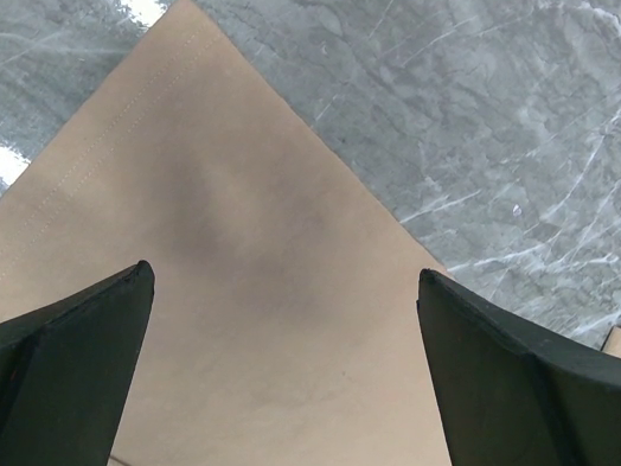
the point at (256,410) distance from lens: 27.9 cm
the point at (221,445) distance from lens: 27.9 cm
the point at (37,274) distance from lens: 21.3 cm
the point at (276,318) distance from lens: 26.2 cm
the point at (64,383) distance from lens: 9.5 cm
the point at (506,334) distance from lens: 9.2 cm
